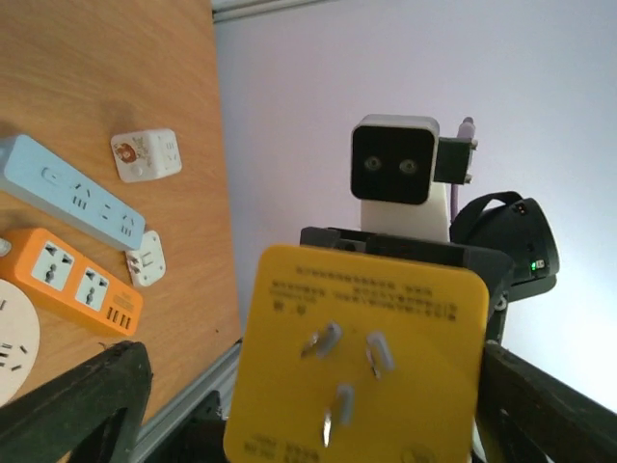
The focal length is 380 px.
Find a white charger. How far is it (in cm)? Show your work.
Position in the image: (147, 154)
Opposite edges: (115, 160), (178, 150)
Size in the image = sqrt((178 - 115)^2 + (160 - 150)^2) = 64 px
Real size ≈ 7.4 cm
Distance = focal length * real size / size in the image = 380 * 7.4 / 64 = 43.9 cm
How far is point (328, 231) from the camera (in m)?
0.20
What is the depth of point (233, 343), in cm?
75.2
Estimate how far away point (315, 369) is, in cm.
9.4
